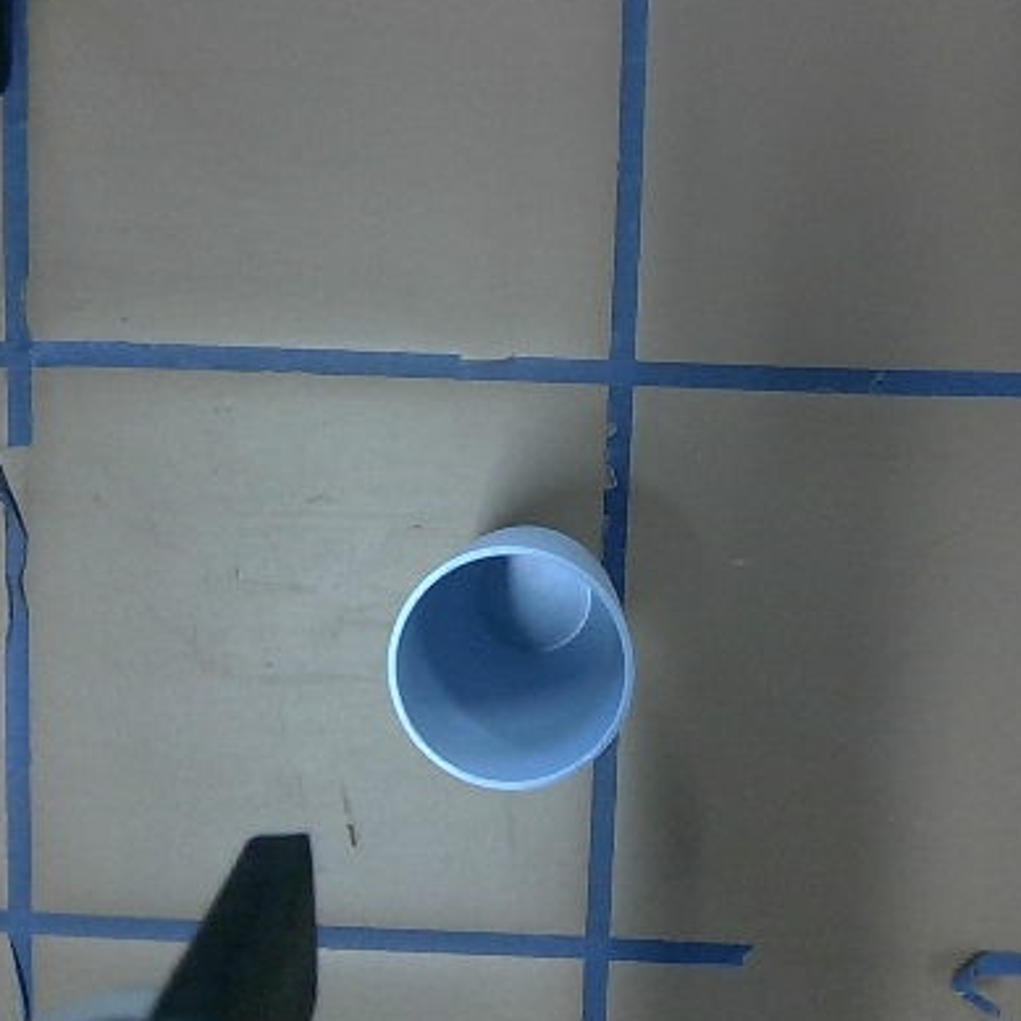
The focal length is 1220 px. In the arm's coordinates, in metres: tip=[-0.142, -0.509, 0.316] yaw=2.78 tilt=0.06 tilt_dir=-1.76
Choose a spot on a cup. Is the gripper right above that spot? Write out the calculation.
Cup: pixel (513, 646)
Where the gripper would land: (629, 530)
Offset right in the picture ≈ -0.048 m
Offset up in the picture ≈ -0.046 m
Picture right, in the arm's axes = (cos(yaw), sin(yaw)) = (cos(2.78), sin(2.78)) = (-0.935, 0.354)
Picture up, in the arm's axes = (-sin(yaw), cos(yaw)) = (-0.354, -0.935)
Move = offset right × picture right + offset up × picture up = -0.048 × (-0.935, 0.354) + (-0.046) × (-0.354, -0.935) = (0.061, 0.026) m
Goal = tip + move = (-0.142, -0.509) + (0.061, 0.026) = (-0.081, -0.483) m
Distance to move = √(0.061² + 0.026²) = 0.066 m
Lined up (within 0.02 m)? 0.066 ≥ 0.02, so no
